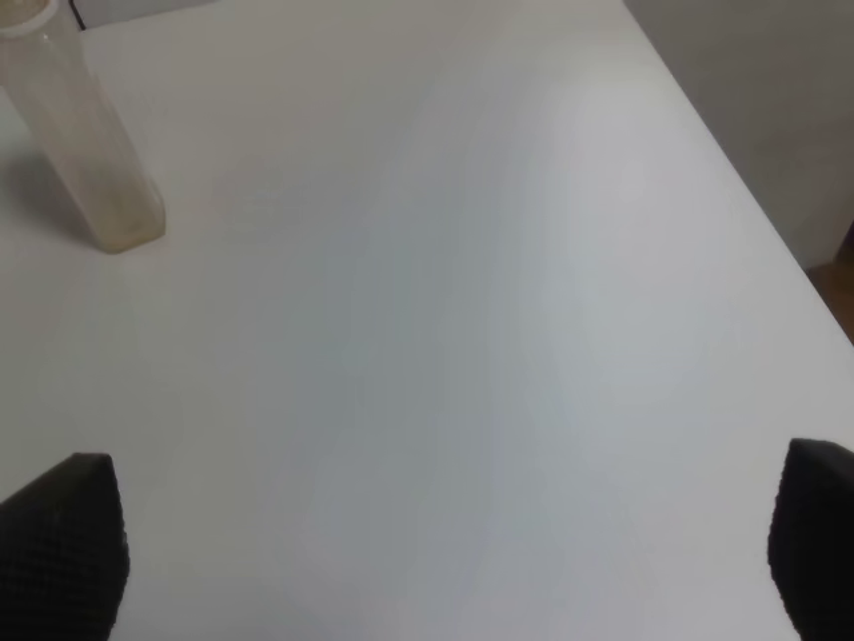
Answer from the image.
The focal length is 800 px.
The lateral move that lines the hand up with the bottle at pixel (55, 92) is 0.19 meters left.
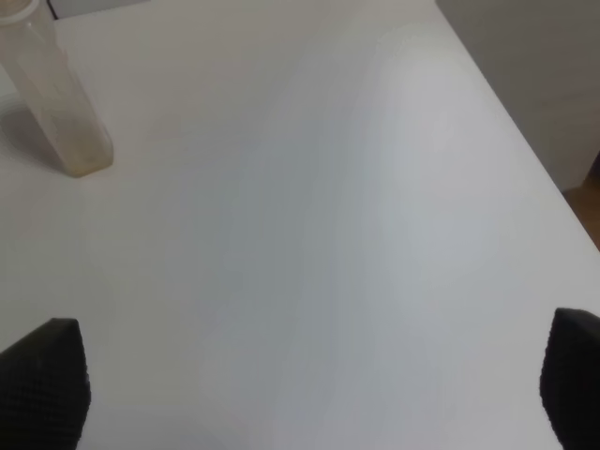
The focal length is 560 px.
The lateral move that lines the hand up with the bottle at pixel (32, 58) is 0.19 meters left.
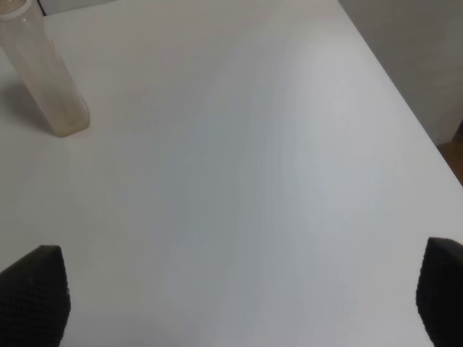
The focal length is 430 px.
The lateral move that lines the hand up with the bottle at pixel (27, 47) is 0.19 meters left.
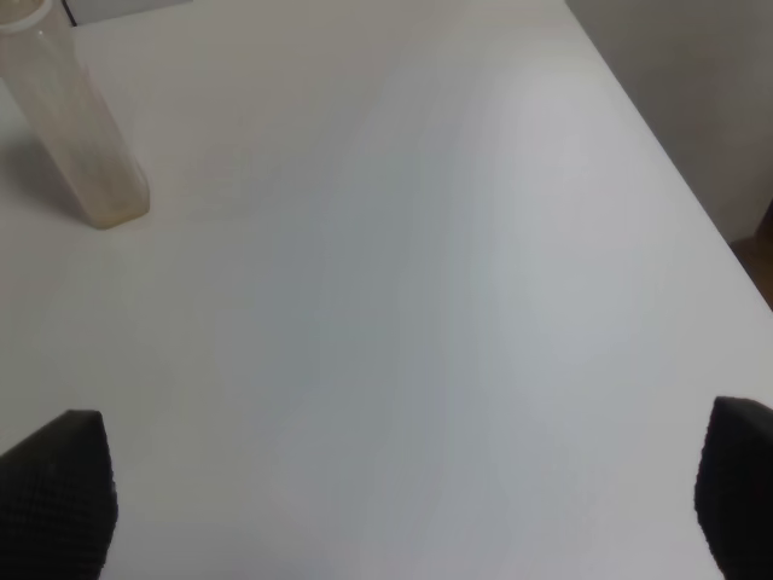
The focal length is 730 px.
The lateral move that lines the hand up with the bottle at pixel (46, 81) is 0.19 meters left.
